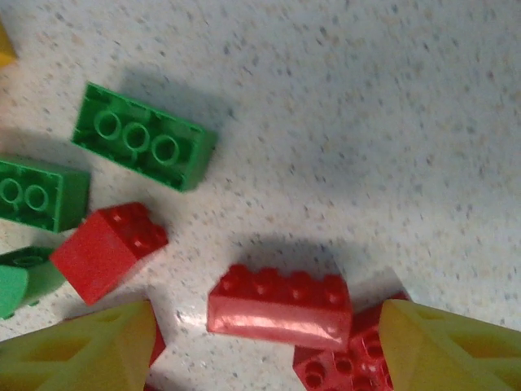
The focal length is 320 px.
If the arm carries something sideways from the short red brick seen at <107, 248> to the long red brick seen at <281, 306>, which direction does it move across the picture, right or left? right
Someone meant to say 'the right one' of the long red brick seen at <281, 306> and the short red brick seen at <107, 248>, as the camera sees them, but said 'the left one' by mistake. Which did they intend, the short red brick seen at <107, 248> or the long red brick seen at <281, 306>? the long red brick
